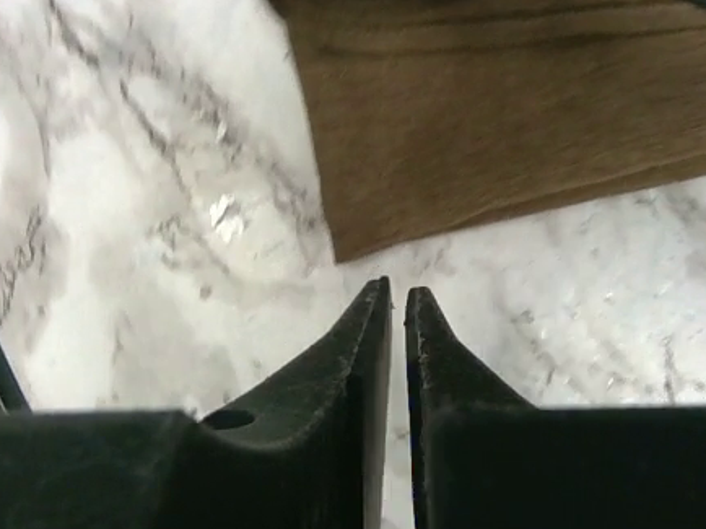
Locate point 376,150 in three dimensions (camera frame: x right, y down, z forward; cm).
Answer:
(0.8, -3.7, 20.7)

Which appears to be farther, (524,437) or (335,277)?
(335,277)

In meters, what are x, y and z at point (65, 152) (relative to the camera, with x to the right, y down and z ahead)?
(-0.098, -0.039, 0.228)

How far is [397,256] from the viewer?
21.2cm

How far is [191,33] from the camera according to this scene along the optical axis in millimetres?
222

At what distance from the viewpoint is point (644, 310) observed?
20.0cm

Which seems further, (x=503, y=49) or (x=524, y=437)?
(x=503, y=49)

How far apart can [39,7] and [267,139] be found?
0.311 ft

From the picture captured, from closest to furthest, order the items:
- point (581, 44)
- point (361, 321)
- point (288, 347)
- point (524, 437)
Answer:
point (524, 437)
point (361, 321)
point (581, 44)
point (288, 347)

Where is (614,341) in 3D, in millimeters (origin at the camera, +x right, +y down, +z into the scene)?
(85, 25, 202)

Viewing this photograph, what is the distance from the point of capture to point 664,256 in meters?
0.199

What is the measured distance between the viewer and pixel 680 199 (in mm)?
199

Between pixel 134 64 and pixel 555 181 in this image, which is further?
pixel 134 64

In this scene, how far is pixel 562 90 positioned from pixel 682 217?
0.058m

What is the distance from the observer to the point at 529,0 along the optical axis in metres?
0.196

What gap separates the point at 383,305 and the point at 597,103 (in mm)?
103

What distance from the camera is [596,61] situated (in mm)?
192

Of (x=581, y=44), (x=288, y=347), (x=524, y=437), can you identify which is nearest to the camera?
(x=524, y=437)

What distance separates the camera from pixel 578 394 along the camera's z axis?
204 millimetres

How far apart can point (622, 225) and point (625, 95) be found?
0.042 m

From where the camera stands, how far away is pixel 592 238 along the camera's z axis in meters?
0.203

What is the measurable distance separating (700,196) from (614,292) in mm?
43

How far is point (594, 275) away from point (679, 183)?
42mm
